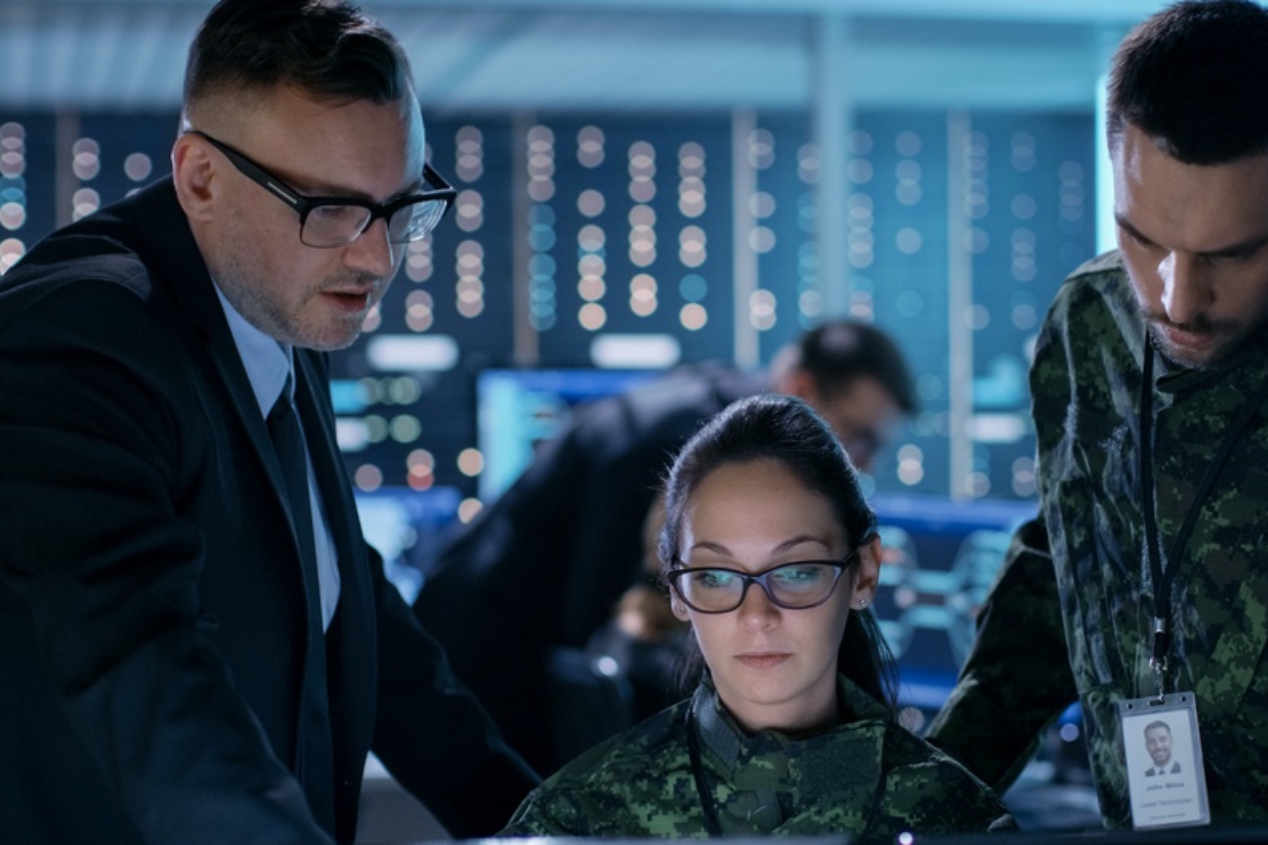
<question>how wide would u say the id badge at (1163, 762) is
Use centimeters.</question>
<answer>5.2</answer>
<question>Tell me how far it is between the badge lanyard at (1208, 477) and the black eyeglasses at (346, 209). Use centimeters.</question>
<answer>64.1</answer>
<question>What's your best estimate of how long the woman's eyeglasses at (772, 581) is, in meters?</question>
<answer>0.121</answer>
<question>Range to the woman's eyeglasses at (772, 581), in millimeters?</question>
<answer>1764</answer>
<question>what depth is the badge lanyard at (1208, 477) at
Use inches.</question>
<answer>68.9</answer>
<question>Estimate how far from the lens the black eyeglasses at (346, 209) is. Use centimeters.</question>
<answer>170.5</answer>
